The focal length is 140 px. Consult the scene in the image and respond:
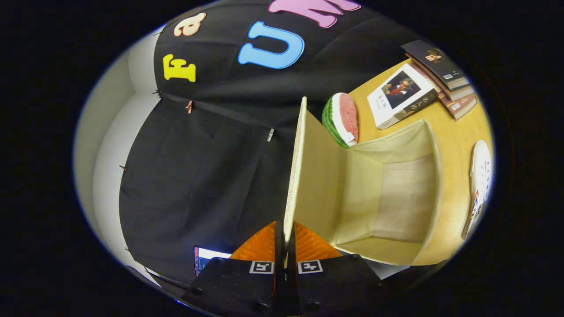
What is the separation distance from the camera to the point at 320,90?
71.3cm

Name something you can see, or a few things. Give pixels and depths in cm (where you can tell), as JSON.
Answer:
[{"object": "storage box", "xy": [434, 176]}, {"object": "white book", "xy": [398, 97], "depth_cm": 29.5}]

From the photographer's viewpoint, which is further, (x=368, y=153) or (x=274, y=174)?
(x=274, y=174)

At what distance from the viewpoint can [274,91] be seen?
776 mm

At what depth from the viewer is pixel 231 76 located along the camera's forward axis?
67.5cm

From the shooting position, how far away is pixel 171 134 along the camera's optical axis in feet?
2.55

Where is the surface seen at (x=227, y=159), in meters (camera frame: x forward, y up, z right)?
(0.905, 0.039, -0.395)

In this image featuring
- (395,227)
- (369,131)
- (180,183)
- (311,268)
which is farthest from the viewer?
(180,183)

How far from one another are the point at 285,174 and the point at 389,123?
0.77m

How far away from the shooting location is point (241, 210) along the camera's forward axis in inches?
34.09

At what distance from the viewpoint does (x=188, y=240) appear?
2.198 feet

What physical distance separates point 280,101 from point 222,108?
0.44 m

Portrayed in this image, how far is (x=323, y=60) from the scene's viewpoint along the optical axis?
51.5 centimetres

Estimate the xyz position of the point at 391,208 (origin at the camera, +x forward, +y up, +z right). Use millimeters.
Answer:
(290, -134, 276)

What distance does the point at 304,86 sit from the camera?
0.70m

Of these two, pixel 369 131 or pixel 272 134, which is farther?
pixel 272 134

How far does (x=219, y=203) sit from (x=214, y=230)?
21.7 centimetres

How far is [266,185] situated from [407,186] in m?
0.82
